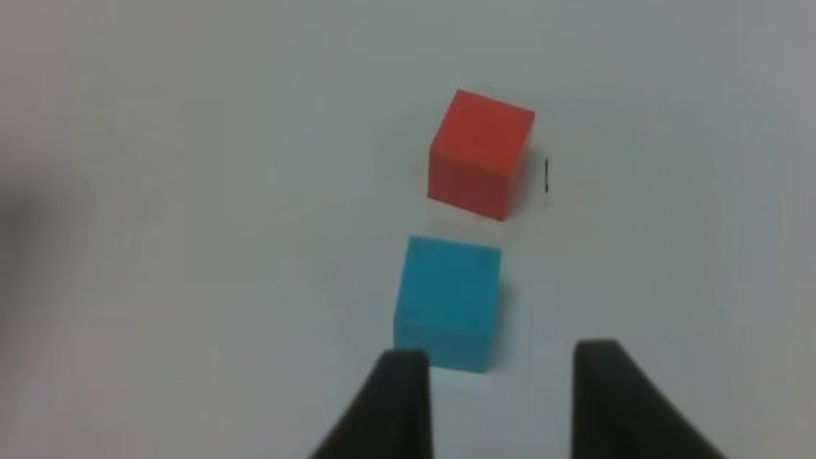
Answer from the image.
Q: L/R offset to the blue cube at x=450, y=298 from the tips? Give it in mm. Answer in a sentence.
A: The side offset from the fingertips to the blue cube at x=450, y=298 works out to 2mm left.
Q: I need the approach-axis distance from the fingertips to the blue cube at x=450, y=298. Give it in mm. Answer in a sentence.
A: Projected onto the approach axis, the distance from the fingertips to the blue cube at x=450, y=298 comes to 212mm.
